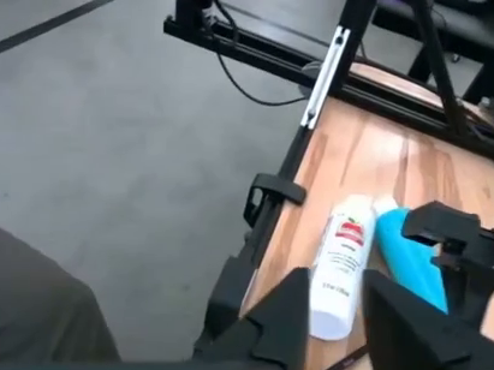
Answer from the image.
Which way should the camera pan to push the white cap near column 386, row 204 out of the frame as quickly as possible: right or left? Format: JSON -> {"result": "left"}
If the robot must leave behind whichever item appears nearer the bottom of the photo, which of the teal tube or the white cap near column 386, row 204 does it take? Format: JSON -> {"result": "the white cap"}
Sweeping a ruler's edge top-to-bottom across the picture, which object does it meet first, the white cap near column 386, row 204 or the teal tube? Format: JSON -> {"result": "the white cap"}
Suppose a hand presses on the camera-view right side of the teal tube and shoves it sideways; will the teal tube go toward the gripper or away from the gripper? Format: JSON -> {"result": "toward the gripper"}
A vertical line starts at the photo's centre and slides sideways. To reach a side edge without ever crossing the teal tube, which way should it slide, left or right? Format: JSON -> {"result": "left"}
